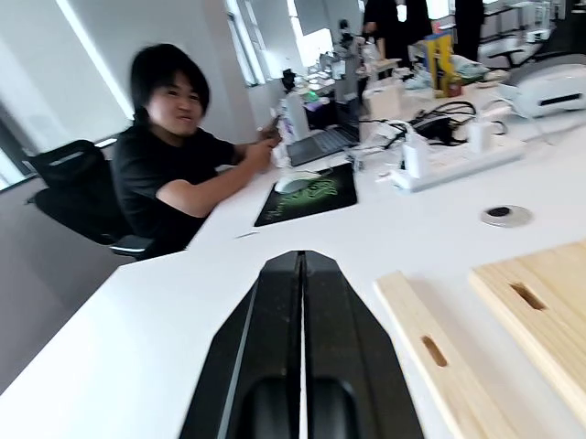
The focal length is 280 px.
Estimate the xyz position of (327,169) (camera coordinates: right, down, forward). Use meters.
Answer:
(0.081, -0.200, 0.786)

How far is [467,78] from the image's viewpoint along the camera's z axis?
1117mm

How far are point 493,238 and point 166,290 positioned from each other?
0.52 metres

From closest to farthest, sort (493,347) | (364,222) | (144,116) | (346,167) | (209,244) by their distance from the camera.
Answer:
(493,347) < (364,222) < (209,244) < (346,167) < (144,116)

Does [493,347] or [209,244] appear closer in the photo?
[493,347]

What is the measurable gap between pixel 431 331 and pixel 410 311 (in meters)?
0.03

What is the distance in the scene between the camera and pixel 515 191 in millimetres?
431

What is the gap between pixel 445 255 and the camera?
0.36 m

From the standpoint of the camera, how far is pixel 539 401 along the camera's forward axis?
20.4 cm

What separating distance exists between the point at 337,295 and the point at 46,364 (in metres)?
0.56

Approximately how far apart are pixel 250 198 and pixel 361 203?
1.163ft

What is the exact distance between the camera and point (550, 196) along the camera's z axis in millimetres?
395

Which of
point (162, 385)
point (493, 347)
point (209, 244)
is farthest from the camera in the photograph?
point (209, 244)

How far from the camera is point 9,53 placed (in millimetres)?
1484

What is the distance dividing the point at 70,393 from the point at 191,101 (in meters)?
0.84

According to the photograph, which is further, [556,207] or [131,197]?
[131,197]

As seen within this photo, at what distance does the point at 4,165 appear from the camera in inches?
54.67

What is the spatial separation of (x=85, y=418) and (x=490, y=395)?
0.42 m

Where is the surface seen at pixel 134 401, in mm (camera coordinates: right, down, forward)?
(-189, 185, 318)

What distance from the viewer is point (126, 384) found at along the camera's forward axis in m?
0.34

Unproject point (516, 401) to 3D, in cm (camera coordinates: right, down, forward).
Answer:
(16.5, 12.2, 20.8)

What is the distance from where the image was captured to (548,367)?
208 millimetres

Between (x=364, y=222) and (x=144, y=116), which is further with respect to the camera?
(x=144, y=116)
